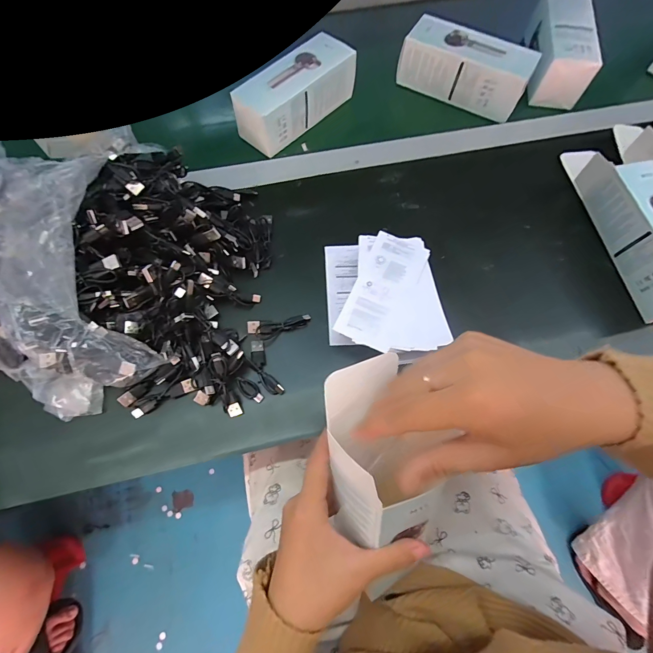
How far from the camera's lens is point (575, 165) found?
1.421 ft

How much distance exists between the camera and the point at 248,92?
0.411 metres

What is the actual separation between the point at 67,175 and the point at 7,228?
0.227 ft

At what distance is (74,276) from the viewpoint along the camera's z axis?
11.46 inches

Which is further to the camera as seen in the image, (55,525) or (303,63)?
(55,525)

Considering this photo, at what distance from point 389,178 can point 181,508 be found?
0.991 meters

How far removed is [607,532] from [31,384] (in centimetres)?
114.8

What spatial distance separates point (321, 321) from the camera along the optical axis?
367 millimetres

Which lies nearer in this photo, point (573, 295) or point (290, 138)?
point (573, 295)

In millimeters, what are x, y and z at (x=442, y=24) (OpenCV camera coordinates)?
(151, -396, 464)

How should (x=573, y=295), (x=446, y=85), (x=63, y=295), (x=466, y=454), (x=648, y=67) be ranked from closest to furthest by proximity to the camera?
(x=466, y=454) < (x=63, y=295) < (x=573, y=295) < (x=446, y=85) < (x=648, y=67)

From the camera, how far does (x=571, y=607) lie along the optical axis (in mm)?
372

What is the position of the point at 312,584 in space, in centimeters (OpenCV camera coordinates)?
(-1.0, 17.9, 23.6)

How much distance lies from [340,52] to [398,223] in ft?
0.766

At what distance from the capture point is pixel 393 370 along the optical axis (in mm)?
235

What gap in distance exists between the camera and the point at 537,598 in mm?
370

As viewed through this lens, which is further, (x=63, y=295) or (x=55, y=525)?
(x=55, y=525)

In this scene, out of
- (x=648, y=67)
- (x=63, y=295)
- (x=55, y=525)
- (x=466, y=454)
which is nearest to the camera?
(x=466, y=454)

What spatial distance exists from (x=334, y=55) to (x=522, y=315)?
0.388m

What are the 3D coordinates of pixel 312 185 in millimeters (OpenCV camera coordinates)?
(-17, -173, 427)

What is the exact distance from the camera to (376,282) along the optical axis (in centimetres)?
34.4

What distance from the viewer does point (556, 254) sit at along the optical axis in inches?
15.69

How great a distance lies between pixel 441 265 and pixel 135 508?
3.381 feet
